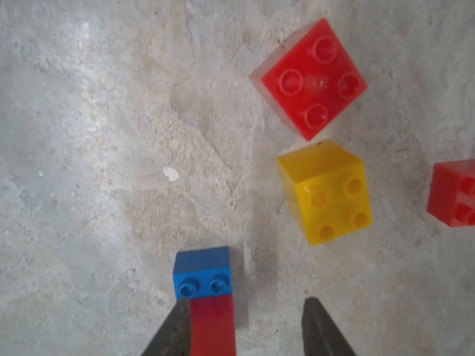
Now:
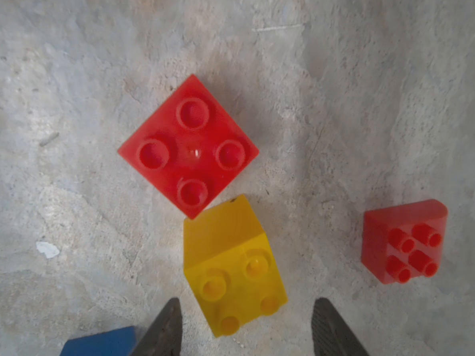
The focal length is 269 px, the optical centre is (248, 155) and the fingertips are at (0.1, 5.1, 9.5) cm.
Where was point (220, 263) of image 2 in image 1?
[325, 181]
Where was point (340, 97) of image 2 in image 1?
[422, 54]
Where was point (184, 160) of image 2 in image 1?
[310, 89]
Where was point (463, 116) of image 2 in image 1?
out of view
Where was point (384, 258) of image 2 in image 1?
[454, 204]
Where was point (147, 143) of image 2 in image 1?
[288, 71]
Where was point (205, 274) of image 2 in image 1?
[315, 187]
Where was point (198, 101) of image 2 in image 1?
[330, 39]
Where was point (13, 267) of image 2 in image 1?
[145, 186]
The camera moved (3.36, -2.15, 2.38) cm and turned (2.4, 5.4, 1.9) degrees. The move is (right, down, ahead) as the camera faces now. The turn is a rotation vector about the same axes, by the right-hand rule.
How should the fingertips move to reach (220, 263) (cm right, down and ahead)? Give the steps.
Same point in image 1: (325, 181)
Lens distortion: small
Without the rotation = (325, 181) rotated by (-2.4, -5.4, -1.9) degrees = (299, 190)
Parallax in x = 299 - 220 = 79 px
Pixels from centre = 299 - 248 = 51 px
Depth = (focal length × move right - pixels from centre × move ahead) / parallax = (269 × 3.36 - 51 × 2.38) / 79 = (903.84 - 121.38) / 79 = 782.46 / 79 = 9.9 cm
Right of the camera ≈ -1.0 cm
Down from the camera ≈ 3.7 cm
From the fingertips = (right, down, depth) - fingertips = (-1.0, 3.7, 9.9) - (0.1, 5.1, 9.5) = (-1.1, -1.4, 0.4) cm
Between the fingers? maybe
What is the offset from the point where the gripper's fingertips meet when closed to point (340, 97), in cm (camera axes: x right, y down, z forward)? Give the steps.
Same point in image 1: (422, 54)
Lens distortion: small
Without the rotation = (422, 54) rotated by (-2.4, -5.4, -1.9) degrees = (383, 67)
Parallax in x = 383 - 340 = 43 px
Pixels from centre = 383 - 248 = 135 px
Depth = (focal length × move right - pixels from centre × move ahead) / parallax = (269 × 3.36 - 135 × 2.38) / 43 = (903.84 - 321.3) / 43 = 582.54 / 43 = 13.5 cm
Right of the camera ≈ 4.7 cm
Down from the camera ≈ -2.7 cm
From the fingertips = (right, down, depth) - fingertips = (4.7, -2.7, 13.5) - (0.1, 5.1, 9.5) = (4.6, -7.8, 4.0) cm
Between the fingers? no
